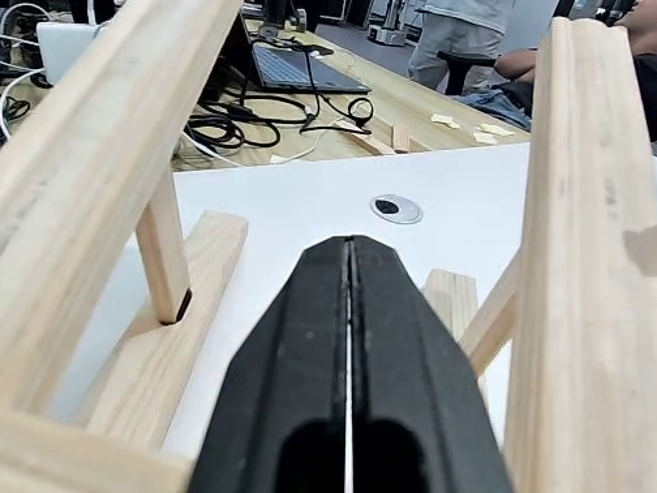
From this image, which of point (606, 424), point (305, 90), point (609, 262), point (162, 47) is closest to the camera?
point (606, 424)

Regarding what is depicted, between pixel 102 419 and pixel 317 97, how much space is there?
64.7 cm

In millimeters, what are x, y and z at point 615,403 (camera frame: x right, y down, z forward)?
(63, 34, 83)

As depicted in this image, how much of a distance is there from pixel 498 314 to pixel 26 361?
5.99 inches

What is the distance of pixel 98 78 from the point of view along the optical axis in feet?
0.438

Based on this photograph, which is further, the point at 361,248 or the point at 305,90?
the point at 305,90

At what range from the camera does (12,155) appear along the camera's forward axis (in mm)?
114

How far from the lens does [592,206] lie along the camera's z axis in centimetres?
11.4

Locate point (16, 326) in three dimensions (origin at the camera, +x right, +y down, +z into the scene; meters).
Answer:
(-0.069, 0.018, 0.092)

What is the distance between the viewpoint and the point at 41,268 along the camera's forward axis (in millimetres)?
99

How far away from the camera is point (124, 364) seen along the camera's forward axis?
0.207m

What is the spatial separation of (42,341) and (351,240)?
2.93 inches

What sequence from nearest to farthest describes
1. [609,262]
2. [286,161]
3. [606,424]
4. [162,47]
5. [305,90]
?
[606,424] → [609,262] → [162,47] → [286,161] → [305,90]

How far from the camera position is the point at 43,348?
3.75 inches

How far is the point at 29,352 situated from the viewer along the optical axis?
0.303 ft

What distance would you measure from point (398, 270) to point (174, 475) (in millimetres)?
55

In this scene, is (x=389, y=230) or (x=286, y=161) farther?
(x=286, y=161)

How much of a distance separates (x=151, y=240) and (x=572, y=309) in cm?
16.4

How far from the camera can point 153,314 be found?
23.1 centimetres

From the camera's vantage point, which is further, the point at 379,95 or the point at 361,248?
the point at 379,95

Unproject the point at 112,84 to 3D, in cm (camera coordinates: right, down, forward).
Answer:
(-7.0, -5.3, 13.3)

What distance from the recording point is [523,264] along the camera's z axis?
114 mm

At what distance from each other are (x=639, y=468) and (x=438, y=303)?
21.3 centimetres
